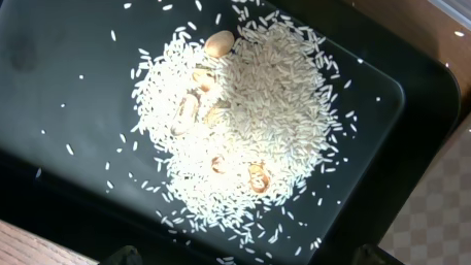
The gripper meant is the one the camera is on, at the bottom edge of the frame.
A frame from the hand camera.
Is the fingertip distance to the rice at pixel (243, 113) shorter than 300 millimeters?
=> yes
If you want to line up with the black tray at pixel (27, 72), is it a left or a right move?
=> left
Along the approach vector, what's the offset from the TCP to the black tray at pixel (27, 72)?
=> about 12.8 centimeters
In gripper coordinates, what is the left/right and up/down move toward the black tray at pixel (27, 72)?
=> 13.2 centimeters to the left; 2.3 centimeters up
